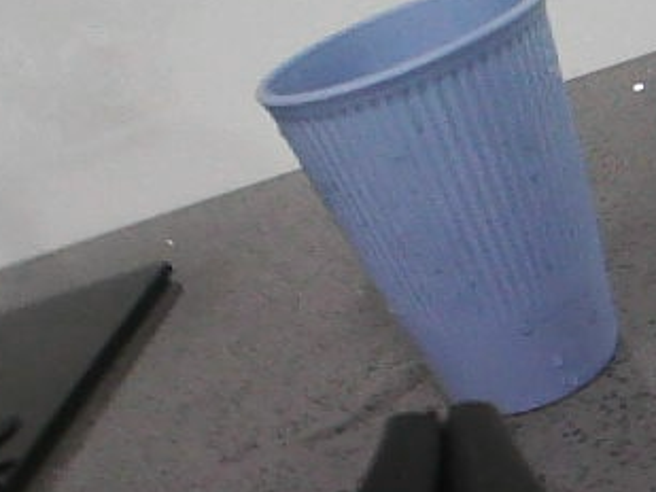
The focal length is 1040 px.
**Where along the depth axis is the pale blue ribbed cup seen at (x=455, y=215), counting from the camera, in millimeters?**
I'd estimate 256 millimeters.

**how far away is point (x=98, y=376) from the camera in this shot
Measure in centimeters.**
Roughly 44.4 centimeters from the viewpoint.

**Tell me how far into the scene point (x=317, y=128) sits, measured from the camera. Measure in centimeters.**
Close to 25.5 centimeters.

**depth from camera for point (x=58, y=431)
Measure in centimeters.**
Close to 41.1 centimeters.

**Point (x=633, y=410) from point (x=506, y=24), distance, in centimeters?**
I'd say 10.6 centimeters.

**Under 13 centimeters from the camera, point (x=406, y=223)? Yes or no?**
No.

